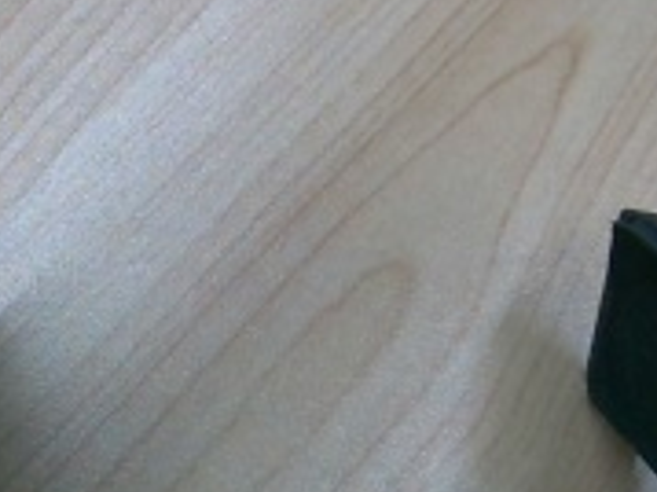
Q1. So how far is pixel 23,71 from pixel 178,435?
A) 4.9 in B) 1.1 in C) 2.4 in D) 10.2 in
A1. C

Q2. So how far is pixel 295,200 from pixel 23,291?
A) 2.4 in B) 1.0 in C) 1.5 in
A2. C

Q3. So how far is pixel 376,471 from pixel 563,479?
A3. 0.9 in.

